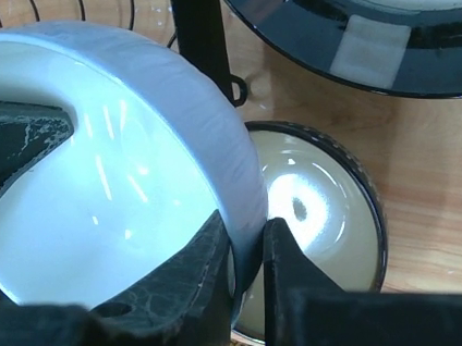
Consider the plate at <441, 1>. Is the glossy white bowl at <108, 206> to its right or its left in the image?
Answer: left
In this photo, which way must the glossy white bowl at <108, 206> travel vertically to reach the plate at <441, 1>: up or down?
Answer: up
